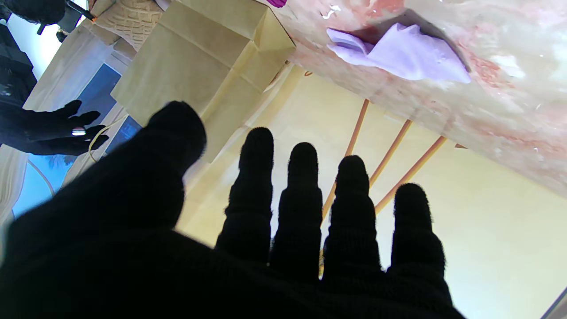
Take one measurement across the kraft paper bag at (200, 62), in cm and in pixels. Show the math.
True size ≈ 23.4 cm
Edges: (152, 30), (259, 102)
Size in pixels = sqrt((259 - 152)^2 + (102 - 30)^2) = 129 px
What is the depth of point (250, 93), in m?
0.441
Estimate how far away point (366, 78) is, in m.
0.393
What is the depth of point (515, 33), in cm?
15.4
